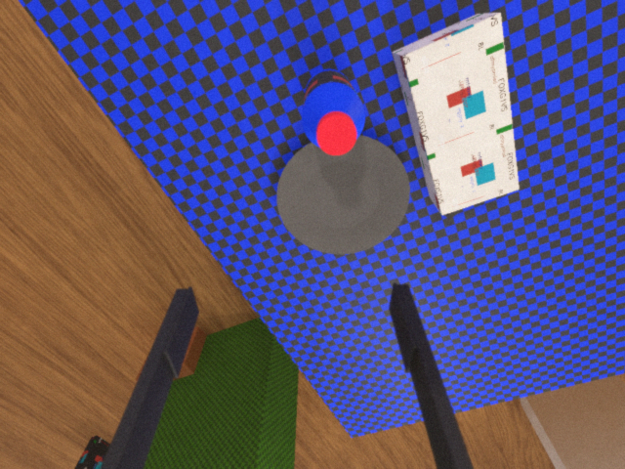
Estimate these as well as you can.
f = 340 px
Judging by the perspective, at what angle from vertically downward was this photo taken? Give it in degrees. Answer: 32
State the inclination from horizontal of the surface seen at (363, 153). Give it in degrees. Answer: 18
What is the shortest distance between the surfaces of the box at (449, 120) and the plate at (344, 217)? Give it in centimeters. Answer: 2.1
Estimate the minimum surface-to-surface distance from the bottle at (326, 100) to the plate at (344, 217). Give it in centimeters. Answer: 1.4
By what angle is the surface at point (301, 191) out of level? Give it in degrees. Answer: 23
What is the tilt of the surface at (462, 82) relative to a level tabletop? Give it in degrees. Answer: 0
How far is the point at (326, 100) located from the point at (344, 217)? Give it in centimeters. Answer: 22.5
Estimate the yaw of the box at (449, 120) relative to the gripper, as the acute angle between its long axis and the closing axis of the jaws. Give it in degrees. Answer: 68
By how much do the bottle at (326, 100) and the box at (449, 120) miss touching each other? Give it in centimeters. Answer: 5.3
